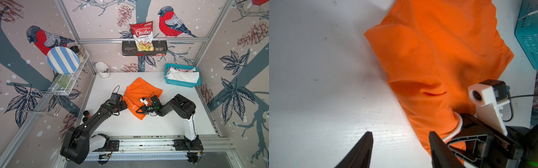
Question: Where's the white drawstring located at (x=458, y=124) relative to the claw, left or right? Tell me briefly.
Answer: Should be right.

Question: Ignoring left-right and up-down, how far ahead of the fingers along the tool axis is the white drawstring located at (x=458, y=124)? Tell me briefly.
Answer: Estimated 46 mm.

